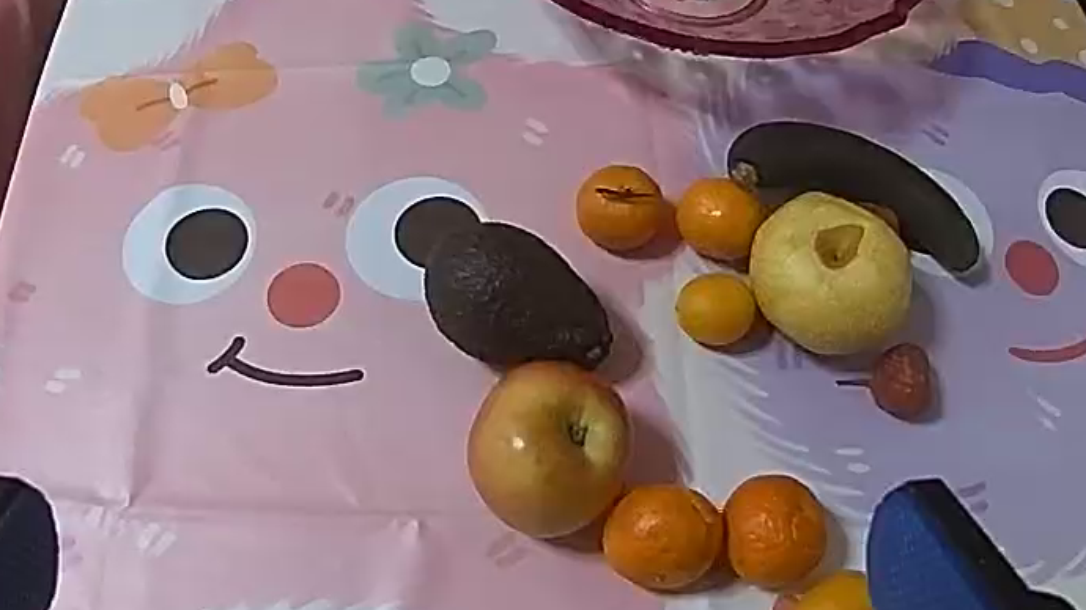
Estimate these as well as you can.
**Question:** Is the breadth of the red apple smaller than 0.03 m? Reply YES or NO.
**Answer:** NO

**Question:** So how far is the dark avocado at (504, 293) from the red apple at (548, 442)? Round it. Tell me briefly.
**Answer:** Around 0.07 m.

